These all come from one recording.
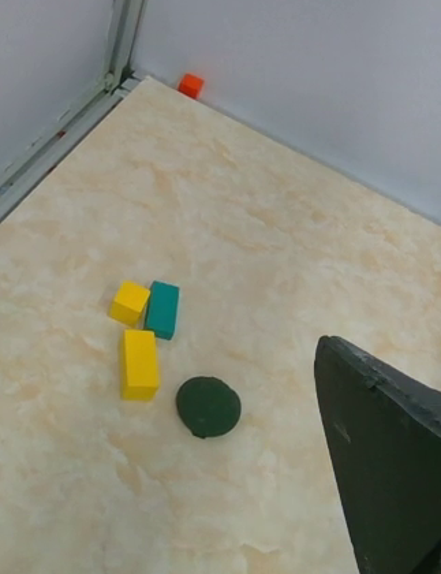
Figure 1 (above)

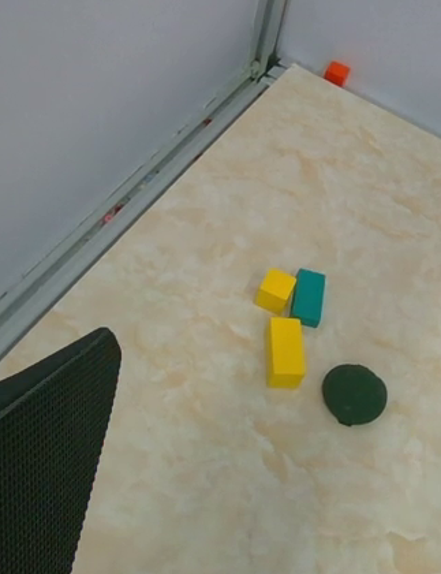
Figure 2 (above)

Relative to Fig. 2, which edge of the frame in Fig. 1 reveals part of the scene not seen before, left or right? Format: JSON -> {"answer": "right"}
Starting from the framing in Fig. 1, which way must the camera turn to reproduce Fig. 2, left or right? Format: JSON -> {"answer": "left"}
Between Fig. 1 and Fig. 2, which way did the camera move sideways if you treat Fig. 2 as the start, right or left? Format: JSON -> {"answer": "right"}
